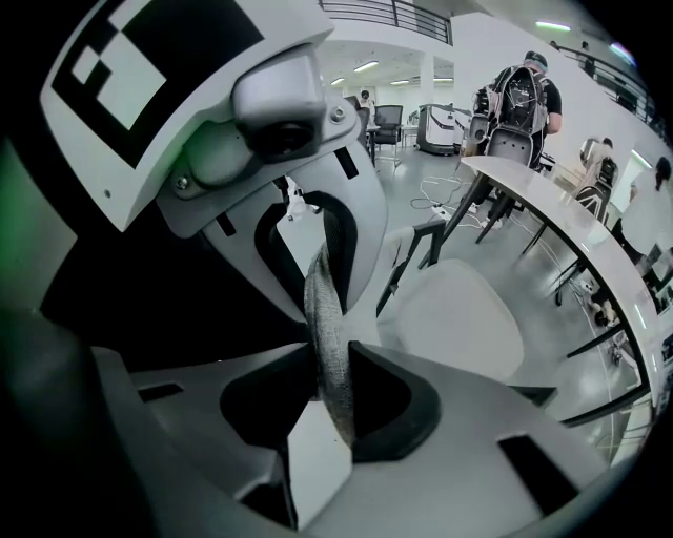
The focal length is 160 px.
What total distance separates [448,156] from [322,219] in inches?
137.90

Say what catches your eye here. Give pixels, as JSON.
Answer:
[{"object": "seat", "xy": [451, 316]}]

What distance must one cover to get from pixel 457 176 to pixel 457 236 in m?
1.675

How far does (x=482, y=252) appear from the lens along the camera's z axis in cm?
107.5

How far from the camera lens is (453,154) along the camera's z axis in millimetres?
2726

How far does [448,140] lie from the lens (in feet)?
8.016

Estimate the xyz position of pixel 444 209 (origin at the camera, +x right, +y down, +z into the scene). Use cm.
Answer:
(113.2, -60.3, 143.4)

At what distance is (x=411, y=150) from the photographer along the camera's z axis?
3.019 m

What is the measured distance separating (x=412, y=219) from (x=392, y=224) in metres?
0.219

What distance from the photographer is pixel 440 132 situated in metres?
2.353

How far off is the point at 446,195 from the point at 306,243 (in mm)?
1747

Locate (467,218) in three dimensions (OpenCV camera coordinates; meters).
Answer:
(1.348, -0.504, 1.330)

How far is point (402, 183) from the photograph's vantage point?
1.918 metres

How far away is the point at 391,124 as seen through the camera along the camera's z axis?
1.956 metres

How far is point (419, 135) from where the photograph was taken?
275.2 cm
